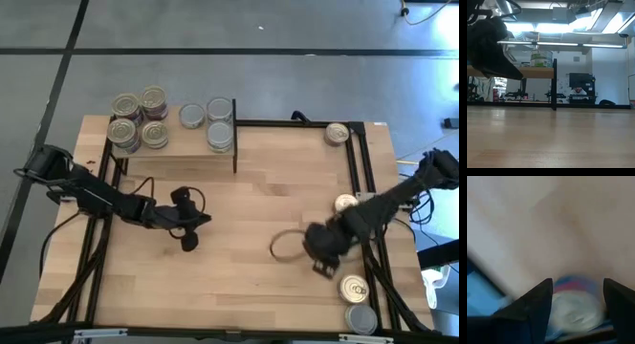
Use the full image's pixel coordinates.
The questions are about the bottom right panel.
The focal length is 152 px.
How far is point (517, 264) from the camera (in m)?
0.244
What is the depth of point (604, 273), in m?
0.226
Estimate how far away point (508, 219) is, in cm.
20.4
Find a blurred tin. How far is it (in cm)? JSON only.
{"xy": [574, 304], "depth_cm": 21.3}
